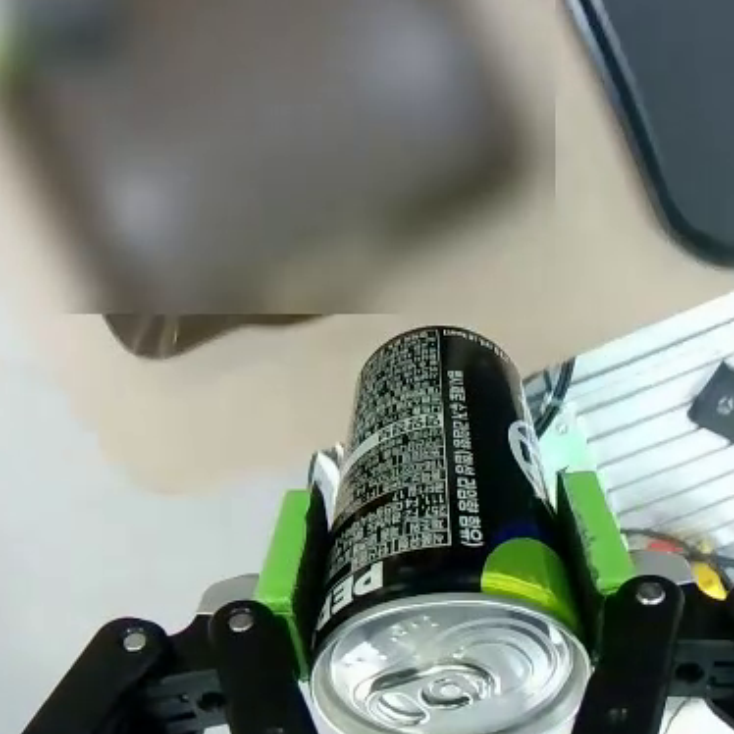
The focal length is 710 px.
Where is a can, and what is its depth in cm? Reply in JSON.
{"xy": [448, 650], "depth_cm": 10.4}
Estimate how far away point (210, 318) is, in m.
0.442
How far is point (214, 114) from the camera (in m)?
0.395
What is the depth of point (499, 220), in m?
0.402
